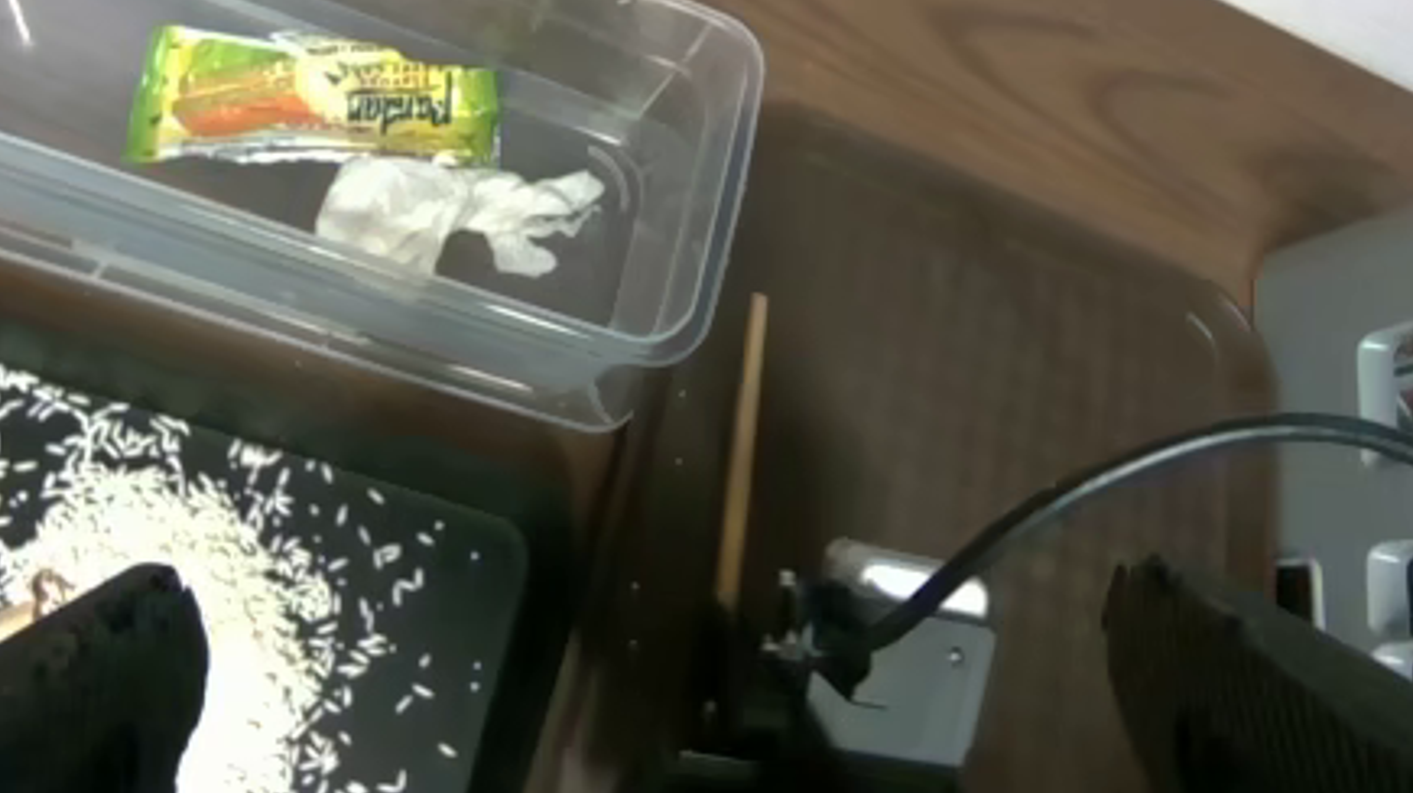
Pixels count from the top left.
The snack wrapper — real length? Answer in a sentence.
Based on the photo, the length of the snack wrapper is estimated at 13.4 centimetres.
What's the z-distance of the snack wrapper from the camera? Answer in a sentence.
The range from the camera to the snack wrapper is 40.9 centimetres.
